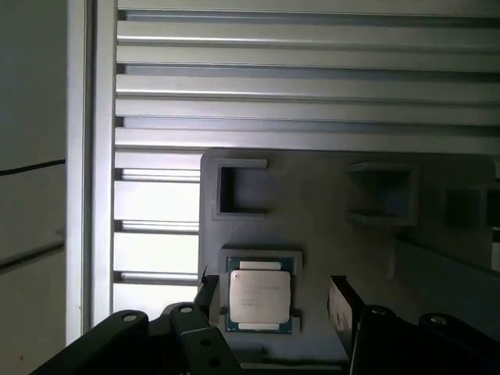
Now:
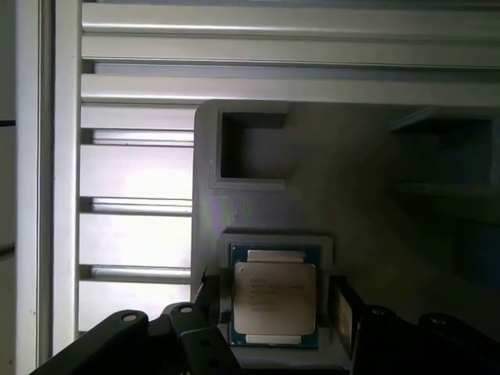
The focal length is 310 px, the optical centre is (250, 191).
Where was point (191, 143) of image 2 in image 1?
[198, 179]
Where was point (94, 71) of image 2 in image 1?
[124, 125]
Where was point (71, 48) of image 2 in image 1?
[107, 108]
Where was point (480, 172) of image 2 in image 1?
[404, 207]
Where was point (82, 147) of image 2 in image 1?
[115, 182]
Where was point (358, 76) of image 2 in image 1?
[324, 129]
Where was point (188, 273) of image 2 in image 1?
[196, 277]
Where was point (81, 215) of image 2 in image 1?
[115, 233]
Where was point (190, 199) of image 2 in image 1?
[197, 221]
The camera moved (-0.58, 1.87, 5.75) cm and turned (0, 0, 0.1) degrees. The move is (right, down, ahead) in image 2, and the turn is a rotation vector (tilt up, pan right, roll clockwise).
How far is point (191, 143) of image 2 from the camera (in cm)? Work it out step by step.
Match in image 1: (198, 179)
Lens distortion: small
With the camera's turn undone = (198, 179) rotated by (0, 0, -0.1) degrees = (198, 179)
Parallax in y = 179 - 143 = 36 px
Pixels from centre = 179 - 191 = -12 px
Depth = (focal length * move down - pixels from centre * move ahead) / parallax = (310 * 1.87 - (-12) * 5.75) / 36 = (579.7 - (-69)) / 36 = 648.7 / 36 = 18.0 cm
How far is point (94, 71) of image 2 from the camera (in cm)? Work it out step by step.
Match in image 1: (124, 125)
Lens distortion: small
With the camera's turn undone = (124, 125) rotated by (0, 0, -0.1) degrees = (124, 125)
Parallax in y = 125 - 71 = 54 px
Pixels from centre = 125 - 191 = -66 px
Depth = (focal length * move down - pixels from centre * move ahead) / parallax = (310 * 1.87 - (-66) * 5.75) / 54 = (579.7 - (-379.5)) / 54 = 959.2 / 54 = 17.8 cm
